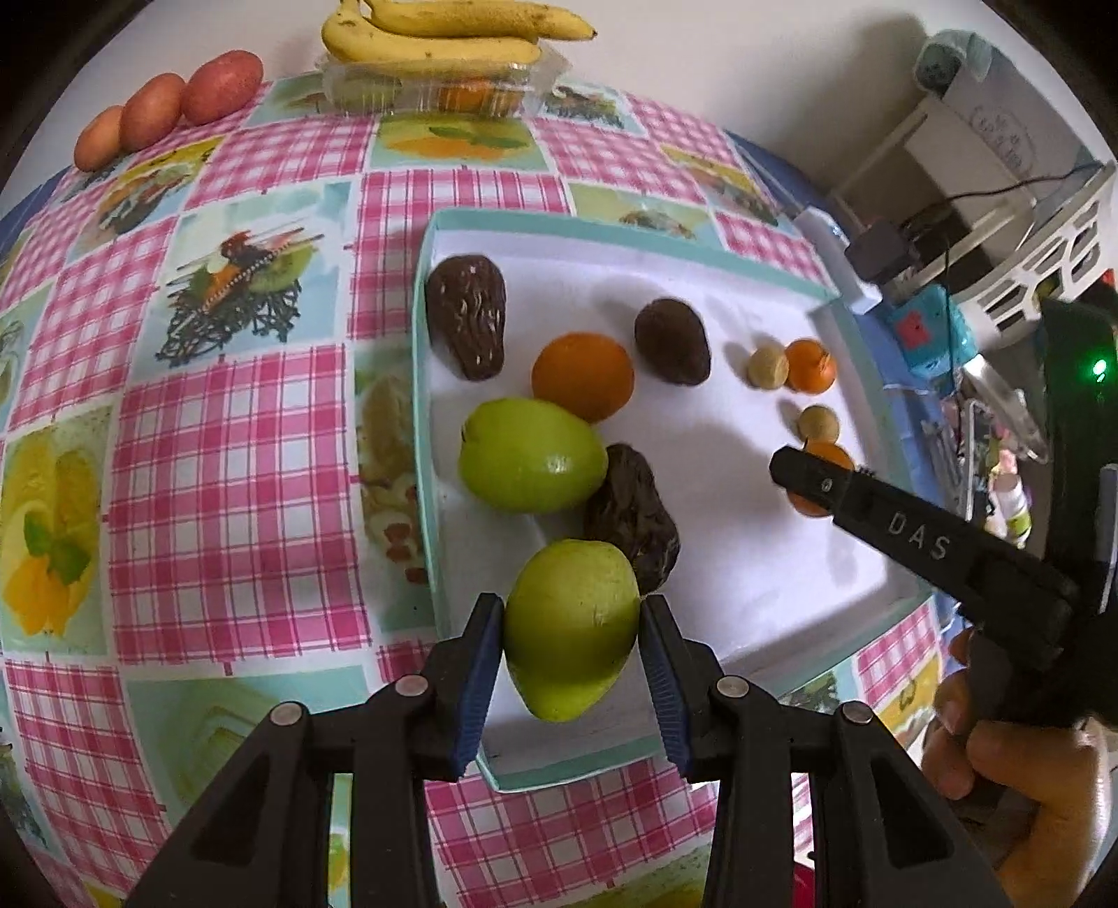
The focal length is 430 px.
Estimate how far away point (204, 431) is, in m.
0.131
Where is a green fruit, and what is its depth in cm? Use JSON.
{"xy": [530, 458], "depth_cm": 13.4}
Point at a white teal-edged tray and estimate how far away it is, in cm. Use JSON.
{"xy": [786, 594], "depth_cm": 19.8}
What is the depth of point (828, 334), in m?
0.275
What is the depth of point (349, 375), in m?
0.159
